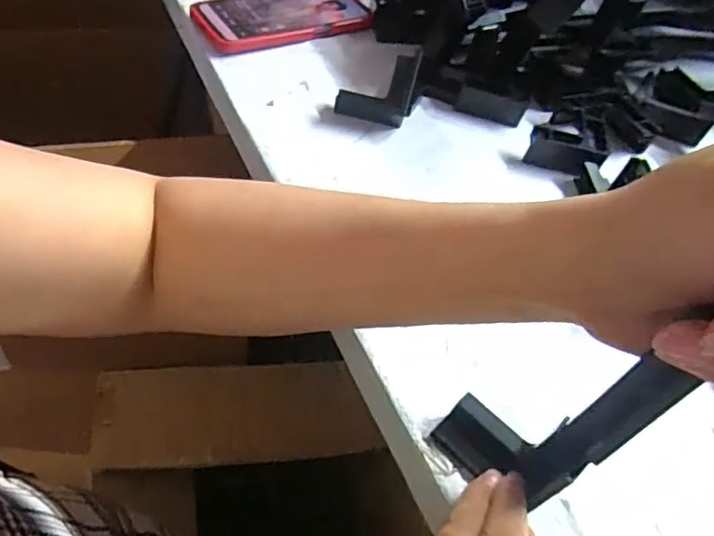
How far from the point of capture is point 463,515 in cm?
26.3

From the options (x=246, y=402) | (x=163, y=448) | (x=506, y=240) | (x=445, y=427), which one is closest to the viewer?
(x=506, y=240)

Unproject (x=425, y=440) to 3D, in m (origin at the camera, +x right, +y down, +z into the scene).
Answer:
(0.033, 0.088, 0.308)

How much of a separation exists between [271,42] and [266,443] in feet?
1.504

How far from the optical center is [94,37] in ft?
3.290

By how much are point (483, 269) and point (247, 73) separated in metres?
0.343

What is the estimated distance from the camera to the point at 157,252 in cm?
29.1

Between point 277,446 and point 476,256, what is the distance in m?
0.541

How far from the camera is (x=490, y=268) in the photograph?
23.2 cm

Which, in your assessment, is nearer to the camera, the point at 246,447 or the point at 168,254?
the point at 168,254

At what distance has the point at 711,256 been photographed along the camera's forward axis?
0.185m

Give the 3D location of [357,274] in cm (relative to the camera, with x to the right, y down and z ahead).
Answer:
(-0.1, 0.3, 25.0)

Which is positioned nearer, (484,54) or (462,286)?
(462,286)

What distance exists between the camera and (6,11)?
0.943 meters

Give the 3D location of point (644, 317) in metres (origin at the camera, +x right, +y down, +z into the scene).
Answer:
(0.095, 0.016, 0.213)

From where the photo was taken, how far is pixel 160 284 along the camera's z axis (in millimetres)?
296

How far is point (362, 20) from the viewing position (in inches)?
22.10

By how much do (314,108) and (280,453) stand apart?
1.394ft

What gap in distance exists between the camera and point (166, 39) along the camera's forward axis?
100.9cm

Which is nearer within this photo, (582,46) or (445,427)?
(445,427)

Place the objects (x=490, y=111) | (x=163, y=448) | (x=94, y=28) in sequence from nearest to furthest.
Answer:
1. (x=490, y=111)
2. (x=163, y=448)
3. (x=94, y=28)

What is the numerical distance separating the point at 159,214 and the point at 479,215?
0.159 m

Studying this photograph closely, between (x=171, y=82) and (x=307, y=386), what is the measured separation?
27.47 inches
